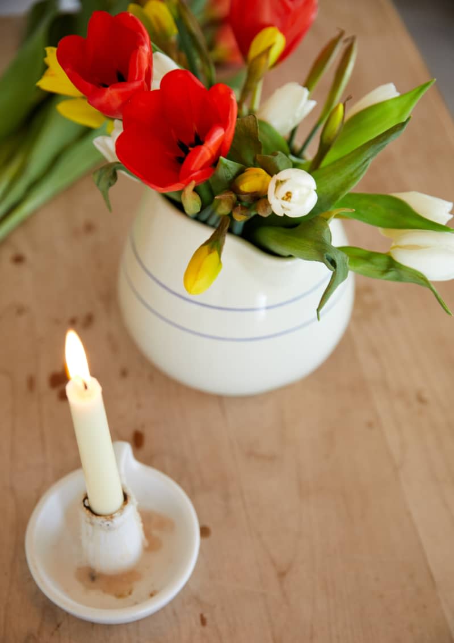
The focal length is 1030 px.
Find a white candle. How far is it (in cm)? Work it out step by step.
Position in the image: (92, 432)
Opposite edges: (70, 330), (109, 513)
Size in the image = √((109 - 70)² + (513 - 330)²) = 187 px
True size ≈ 10.8 cm
Distance from the camera = focal length · true size / size in the image = 1030 · 10.8 / 187 = 59.5 cm
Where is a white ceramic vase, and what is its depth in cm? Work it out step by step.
Position in the image: (231, 310)
Opposite edges: (121, 268), (335, 345)
Size in the image = √((335 - 121)² + (345 - 268)²) = 227 px
True size ≈ 15.7 cm
Distance from the camera = focal length · true size / size in the image = 1030 · 15.7 / 227 = 71.2 cm
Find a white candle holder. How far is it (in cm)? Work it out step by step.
Position in the image: (114, 545)
Opposite edges: (30, 570), (197, 520)
Size in the image = √((197 - 30)² + (570 - 520)²) = 174 px
True size ≈ 11.6 cm
Distance from the camera = focal length · true size / size in the image = 1030 · 11.6 / 174 = 68.7 cm
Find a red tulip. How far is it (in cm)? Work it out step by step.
Position in the image: (177, 131)
Opposite edges: (131, 171), (228, 87)
Size in the image = √((228 - 131)² + (171 - 87)²) = 128 px
True size ≈ 7.5 cm
Distance from the camera = focal length · true size / size in the image = 1030 · 7.5 / 128 = 60.4 cm
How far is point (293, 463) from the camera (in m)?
0.76
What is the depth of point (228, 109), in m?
0.59
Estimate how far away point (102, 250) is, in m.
0.90
